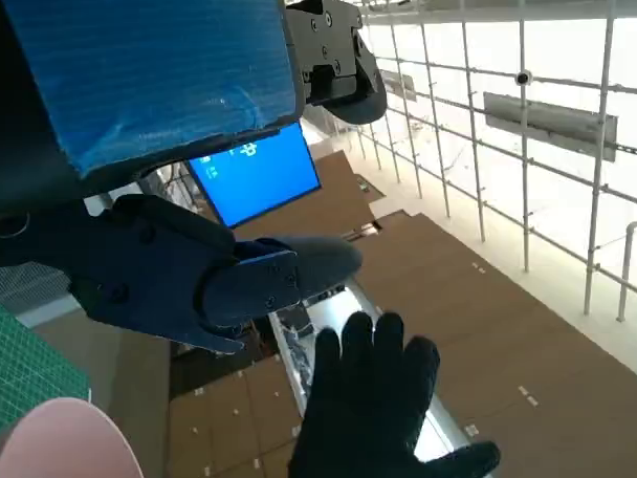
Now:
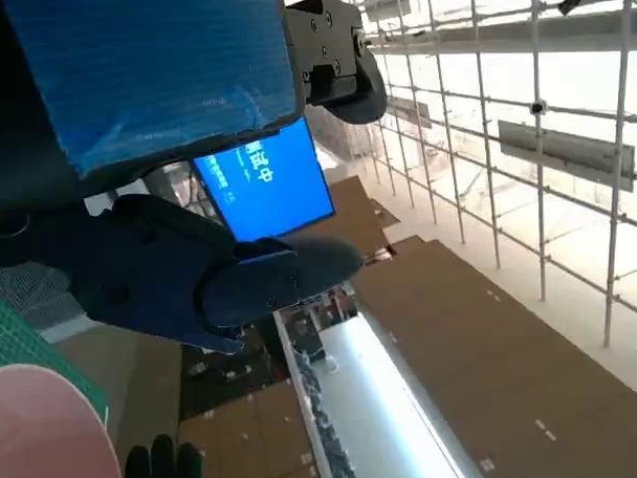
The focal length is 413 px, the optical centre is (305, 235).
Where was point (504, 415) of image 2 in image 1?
[489, 383]
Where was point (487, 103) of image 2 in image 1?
[472, 74]
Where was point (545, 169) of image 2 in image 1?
[529, 141]
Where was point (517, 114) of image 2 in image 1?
[502, 85]
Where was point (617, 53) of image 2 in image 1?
[603, 22]
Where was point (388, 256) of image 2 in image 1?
[374, 231]
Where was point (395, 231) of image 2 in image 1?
[381, 206]
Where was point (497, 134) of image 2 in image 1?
[482, 106]
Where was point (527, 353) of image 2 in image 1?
[511, 323]
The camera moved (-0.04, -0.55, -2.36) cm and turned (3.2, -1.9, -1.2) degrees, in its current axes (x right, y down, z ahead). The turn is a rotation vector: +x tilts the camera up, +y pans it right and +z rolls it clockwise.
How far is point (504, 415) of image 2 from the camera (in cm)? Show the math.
Same point in image 1: (489, 383)
Lens distortion: small
Corrected for the turn = (489, 383) rotated by (-3.2, 1.9, 1.2) degrees = (507, 416)
Disparity in x = 507 − 504 = 3 px, too small to triangulate
Depth ≈ 234.6 cm
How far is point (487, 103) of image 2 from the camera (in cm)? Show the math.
Same point in image 1: (472, 74)
Lens distortion: small
Corrected for the turn = (472, 74) rotated by (-3.2, 1.9, 1.2) degrees = (488, 102)
Disparity in x = 488 − 487 = 1 px, too small to triangulate
Depth ≈ 358.9 cm
